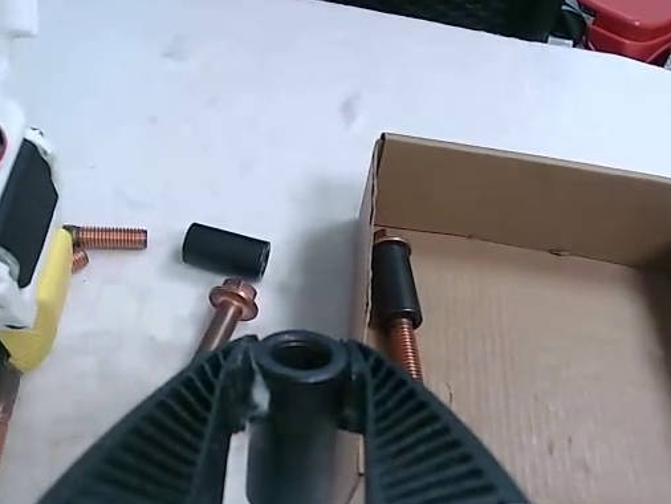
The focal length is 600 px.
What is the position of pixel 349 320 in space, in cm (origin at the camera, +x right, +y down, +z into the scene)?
(0.6, 2.9, 25.0)

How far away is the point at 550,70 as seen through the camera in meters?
0.416

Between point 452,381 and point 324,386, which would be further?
point 452,381

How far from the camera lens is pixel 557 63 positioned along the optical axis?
42.5cm

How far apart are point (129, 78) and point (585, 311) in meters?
0.272

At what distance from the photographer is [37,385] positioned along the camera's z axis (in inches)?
8.45

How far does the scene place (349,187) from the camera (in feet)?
1.017

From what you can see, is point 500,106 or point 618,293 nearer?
point 618,293

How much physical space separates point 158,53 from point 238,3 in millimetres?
82

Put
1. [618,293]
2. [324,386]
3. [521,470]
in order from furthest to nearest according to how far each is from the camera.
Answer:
[618,293]
[521,470]
[324,386]

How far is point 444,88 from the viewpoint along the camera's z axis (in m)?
0.385

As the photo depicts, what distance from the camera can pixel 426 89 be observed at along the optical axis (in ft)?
1.249

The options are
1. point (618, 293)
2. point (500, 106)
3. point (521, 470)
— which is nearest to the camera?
point (521, 470)

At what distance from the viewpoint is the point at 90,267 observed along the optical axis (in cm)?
25.2

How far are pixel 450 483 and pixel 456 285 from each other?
18.7 centimetres

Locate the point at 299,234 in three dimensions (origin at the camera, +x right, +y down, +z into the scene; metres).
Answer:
(-0.017, -0.008, 0.283)

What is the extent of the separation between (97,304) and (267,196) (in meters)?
0.097

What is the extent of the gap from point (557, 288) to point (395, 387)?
0.619 feet

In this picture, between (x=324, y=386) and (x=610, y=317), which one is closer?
(x=324, y=386)

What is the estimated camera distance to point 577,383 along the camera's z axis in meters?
0.247

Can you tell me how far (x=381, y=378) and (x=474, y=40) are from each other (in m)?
0.367

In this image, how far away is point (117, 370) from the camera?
0.223m

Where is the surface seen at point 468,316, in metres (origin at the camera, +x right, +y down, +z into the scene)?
(0.058, 0.028, 0.261)
